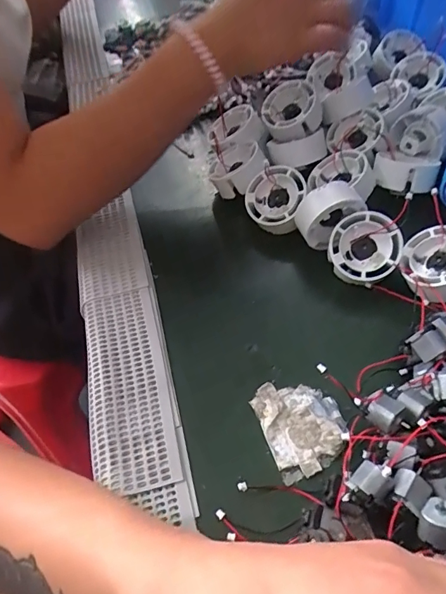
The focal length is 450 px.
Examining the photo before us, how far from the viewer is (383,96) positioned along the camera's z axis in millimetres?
468

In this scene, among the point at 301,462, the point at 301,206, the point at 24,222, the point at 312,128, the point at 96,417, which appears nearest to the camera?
the point at 301,462

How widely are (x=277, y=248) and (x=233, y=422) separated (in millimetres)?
162

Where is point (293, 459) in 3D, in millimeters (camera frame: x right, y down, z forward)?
(46, 106, 295)

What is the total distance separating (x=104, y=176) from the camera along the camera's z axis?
442mm

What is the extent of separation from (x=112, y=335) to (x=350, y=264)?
199 millimetres

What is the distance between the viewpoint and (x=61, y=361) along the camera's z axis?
0.634 metres

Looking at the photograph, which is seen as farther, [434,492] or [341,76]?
[341,76]

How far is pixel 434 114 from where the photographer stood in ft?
1.290

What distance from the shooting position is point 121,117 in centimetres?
36.4

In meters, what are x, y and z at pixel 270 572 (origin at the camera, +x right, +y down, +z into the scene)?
(0.018, 0.104, 0.171)

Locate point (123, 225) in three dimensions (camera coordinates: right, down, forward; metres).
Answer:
(-0.092, -0.066, 0.419)

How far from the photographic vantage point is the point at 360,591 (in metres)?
0.156

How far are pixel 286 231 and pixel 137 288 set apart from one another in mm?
139

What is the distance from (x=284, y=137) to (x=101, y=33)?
0.438 m

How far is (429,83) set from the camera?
0.476m

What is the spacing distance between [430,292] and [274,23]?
0.255 m

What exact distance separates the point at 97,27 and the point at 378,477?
2.296 feet

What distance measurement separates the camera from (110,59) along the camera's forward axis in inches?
26.62

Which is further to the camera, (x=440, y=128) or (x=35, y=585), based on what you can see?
(x=440, y=128)

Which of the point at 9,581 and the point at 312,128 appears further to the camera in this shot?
the point at 312,128

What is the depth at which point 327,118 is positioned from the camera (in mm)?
446

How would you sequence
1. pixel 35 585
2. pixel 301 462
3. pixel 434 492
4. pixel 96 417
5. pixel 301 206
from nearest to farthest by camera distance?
pixel 35 585 → pixel 434 492 → pixel 301 462 → pixel 96 417 → pixel 301 206
